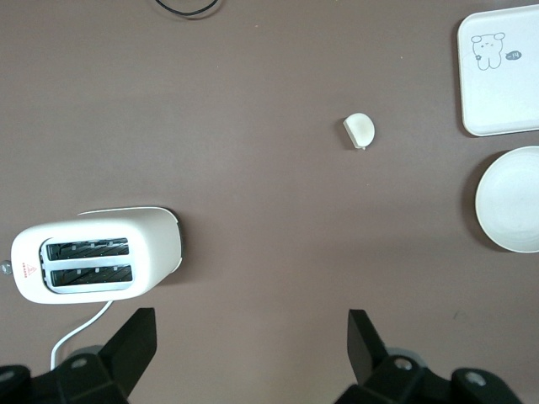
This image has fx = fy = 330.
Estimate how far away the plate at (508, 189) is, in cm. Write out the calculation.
Actual size ≈ 18.3 cm
Edges: (507, 152), (507, 248)
Size in the image = 248 - 152 = 96 px
Depth = focal length × actual size / size in the image = 330 × 18.3 / 96 = 62.9 cm
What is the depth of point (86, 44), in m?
0.624
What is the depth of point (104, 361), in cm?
11.4
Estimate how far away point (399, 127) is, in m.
0.622
